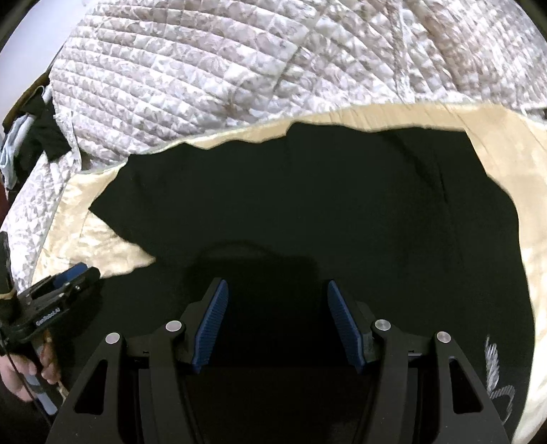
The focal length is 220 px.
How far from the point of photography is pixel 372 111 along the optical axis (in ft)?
0.822

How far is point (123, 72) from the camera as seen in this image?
29.2 cm

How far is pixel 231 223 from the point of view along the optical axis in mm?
182

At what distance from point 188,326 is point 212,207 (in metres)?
0.142

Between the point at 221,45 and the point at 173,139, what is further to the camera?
the point at 173,139

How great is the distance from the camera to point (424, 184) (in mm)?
153

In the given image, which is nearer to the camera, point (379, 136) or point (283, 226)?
point (283, 226)

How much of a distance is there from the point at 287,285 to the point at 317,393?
0.241 ft

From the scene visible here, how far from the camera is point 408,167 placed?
0.168 meters

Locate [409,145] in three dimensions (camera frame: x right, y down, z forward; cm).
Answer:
(13.4, -7.7, 17.8)

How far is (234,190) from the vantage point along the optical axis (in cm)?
20.7

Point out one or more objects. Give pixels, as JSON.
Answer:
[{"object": "white logo", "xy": [492, 366]}]

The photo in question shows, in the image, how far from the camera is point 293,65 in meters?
0.275

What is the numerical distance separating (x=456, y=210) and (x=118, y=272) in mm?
353

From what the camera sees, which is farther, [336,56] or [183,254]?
[336,56]

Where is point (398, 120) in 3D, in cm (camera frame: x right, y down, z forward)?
(15.9, -13.1, 22.5)

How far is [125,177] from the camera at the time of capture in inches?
12.99
